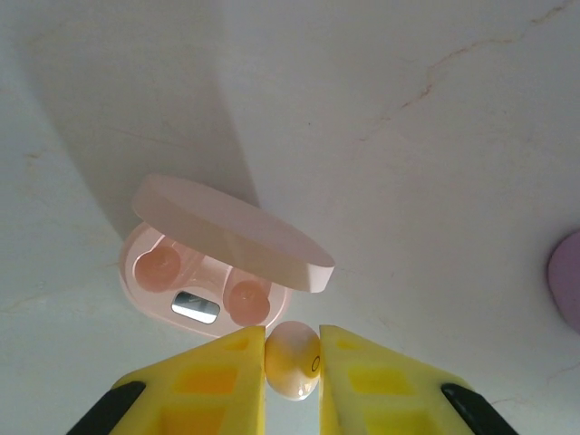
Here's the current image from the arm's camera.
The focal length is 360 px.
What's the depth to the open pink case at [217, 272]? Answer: 122 mm.
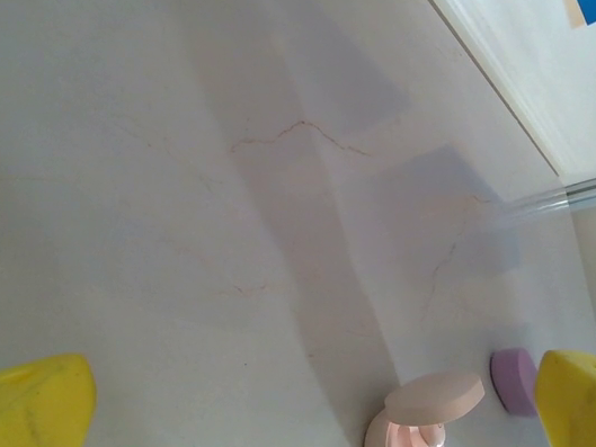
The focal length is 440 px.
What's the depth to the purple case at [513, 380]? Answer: 344 mm.
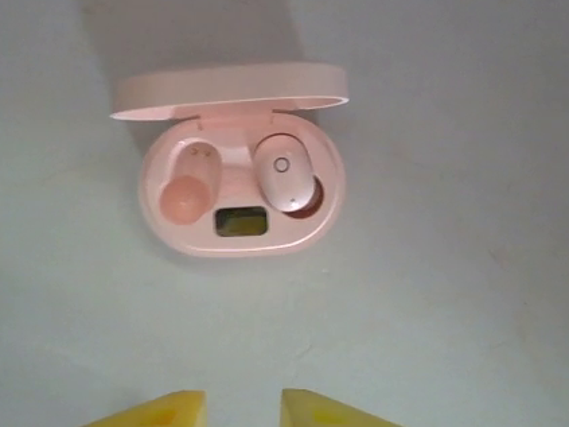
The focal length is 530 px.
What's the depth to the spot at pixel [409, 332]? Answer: 173 mm.
